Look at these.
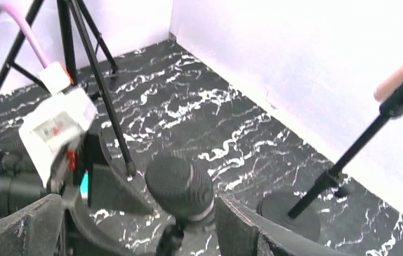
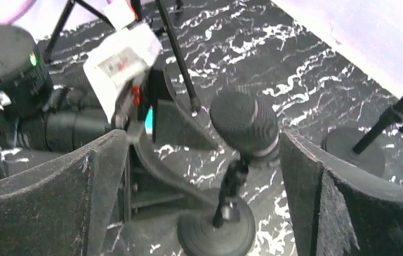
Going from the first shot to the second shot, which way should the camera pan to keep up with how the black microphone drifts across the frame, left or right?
right
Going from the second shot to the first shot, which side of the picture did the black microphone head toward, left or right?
left
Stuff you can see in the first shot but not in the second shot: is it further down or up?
up
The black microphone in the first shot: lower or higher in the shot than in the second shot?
lower
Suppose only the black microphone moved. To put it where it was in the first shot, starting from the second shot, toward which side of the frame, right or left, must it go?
left
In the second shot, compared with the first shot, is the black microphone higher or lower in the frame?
higher
